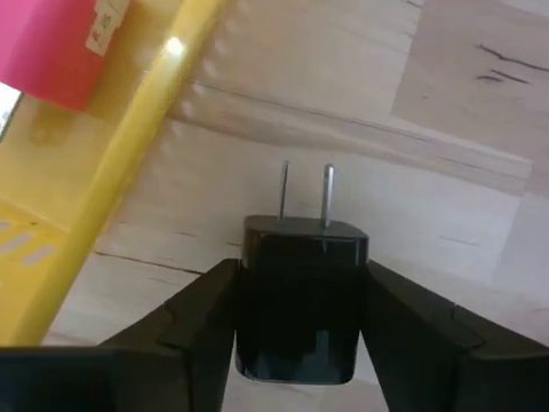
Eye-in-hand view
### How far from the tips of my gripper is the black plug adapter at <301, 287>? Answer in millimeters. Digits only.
16

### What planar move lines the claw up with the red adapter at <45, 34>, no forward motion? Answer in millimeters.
left: 57, then up: 63

